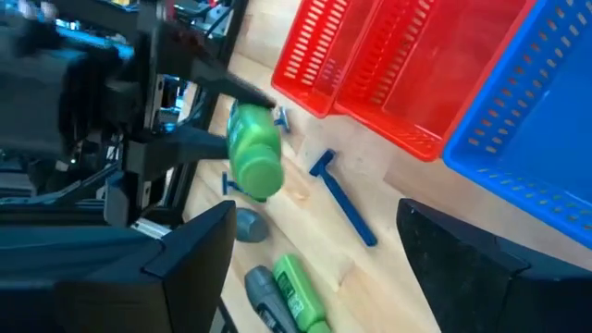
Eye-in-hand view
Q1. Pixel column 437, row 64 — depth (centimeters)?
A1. 26.1

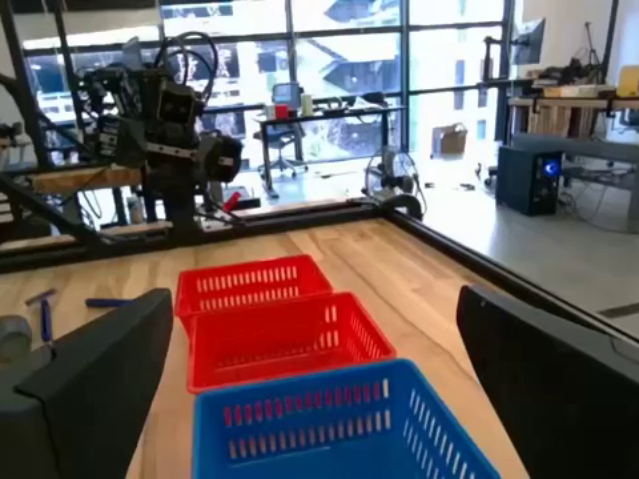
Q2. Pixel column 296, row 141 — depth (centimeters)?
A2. 391.8

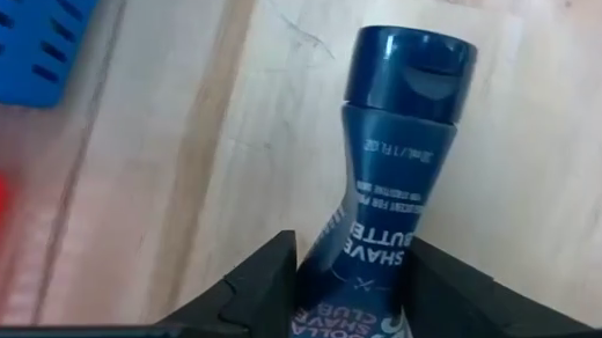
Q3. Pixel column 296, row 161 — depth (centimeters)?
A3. 12.0

